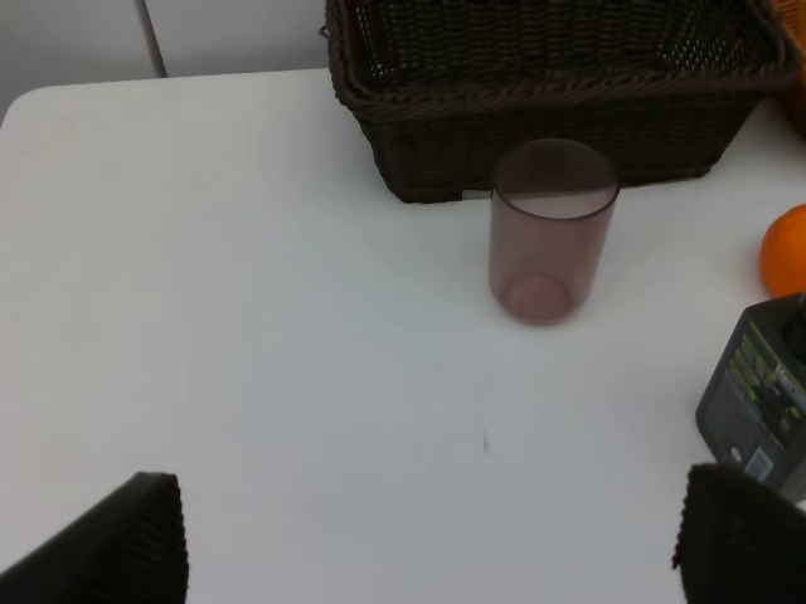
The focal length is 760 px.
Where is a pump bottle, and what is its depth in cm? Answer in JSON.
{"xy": [762, 403], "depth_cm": 36.1}
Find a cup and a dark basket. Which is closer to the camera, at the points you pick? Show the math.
Cup: pixel (552, 233), depth ≈ 40.8 cm
Dark basket: pixel (554, 88), depth ≈ 47.1 cm
Comparison: 40.8 < 47.1
Answer: cup
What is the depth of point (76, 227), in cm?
55.3
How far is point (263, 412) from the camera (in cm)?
44.6
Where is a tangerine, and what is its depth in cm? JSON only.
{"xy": [788, 248], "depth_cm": 47.0}
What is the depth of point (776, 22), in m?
0.53
